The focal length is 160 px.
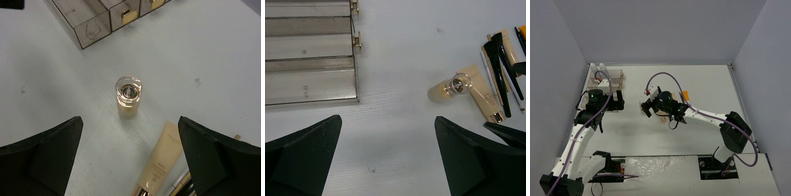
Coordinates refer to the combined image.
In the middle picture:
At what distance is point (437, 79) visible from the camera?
36.8 centimetres

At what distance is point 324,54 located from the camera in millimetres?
344

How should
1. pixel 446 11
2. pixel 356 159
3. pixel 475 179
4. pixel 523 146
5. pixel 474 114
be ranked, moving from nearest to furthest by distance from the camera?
pixel 475 179
pixel 523 146
pixel 356 159
pixel 474 114
pixel 446 11

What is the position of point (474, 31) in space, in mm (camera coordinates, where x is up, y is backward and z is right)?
(174, -397, 202)

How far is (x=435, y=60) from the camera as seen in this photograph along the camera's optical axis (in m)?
0.374

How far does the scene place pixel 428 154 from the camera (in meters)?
0.343

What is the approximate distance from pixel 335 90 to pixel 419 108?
0.604ft

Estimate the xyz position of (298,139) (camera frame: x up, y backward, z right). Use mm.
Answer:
(-21, -87, -52)

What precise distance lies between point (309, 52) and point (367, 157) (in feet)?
0.836

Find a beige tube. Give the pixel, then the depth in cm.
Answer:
[484,92], 35.2 cm

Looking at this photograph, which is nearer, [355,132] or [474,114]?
[355,132]

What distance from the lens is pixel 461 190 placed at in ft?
0.304

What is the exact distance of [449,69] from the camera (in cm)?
37.5

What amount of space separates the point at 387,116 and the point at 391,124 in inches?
0.83

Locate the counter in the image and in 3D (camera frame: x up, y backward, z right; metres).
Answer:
(395, 138), at (-0.082, -0.339, 0.004)

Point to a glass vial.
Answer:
[450, 86]

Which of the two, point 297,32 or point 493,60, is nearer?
point 297,32

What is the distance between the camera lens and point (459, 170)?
95 mm

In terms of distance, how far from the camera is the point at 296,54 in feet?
1.104

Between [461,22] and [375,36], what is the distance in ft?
0.718
